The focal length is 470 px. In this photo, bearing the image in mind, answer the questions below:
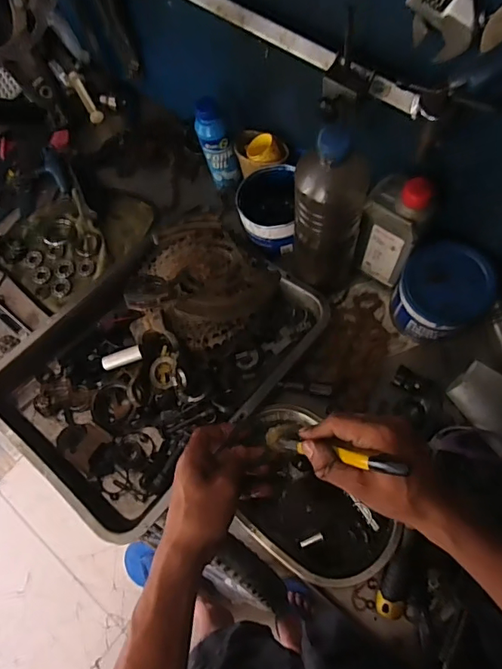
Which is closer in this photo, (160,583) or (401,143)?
(160,583)

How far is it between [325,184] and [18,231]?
0.53m

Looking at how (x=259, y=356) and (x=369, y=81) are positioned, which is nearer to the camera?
(x=369, y=81)

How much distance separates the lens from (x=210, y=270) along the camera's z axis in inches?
24.83

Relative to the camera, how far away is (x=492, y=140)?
468mm

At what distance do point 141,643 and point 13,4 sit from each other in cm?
54.6

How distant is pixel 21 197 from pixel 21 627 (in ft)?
3.99

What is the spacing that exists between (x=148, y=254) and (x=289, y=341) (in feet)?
0.79

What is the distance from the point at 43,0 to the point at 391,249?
43.0 cm

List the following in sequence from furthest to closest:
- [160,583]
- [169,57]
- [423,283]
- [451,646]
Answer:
1. [169,57]
2. [423,283]
3. [451,646]
4. [160,583]

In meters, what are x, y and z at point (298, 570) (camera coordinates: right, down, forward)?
(0.052, 0.259, 0.510)

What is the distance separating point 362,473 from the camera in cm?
40.7

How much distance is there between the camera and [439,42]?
0.42 metres

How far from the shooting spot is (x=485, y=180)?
0.51m

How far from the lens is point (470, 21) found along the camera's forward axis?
1.290ft

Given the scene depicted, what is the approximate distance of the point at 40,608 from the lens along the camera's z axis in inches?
51.77

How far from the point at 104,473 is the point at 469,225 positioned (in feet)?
1.71

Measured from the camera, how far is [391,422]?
420mm

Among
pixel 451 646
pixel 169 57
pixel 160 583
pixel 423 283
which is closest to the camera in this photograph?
pixel 160 583

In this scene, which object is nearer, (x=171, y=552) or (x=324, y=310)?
(x=171, y=552)

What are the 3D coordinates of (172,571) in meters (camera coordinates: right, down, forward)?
(-0.067, 0.200, 0.390)

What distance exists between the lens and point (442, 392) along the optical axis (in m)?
0.60

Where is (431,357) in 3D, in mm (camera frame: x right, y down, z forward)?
(237, 32, 628)
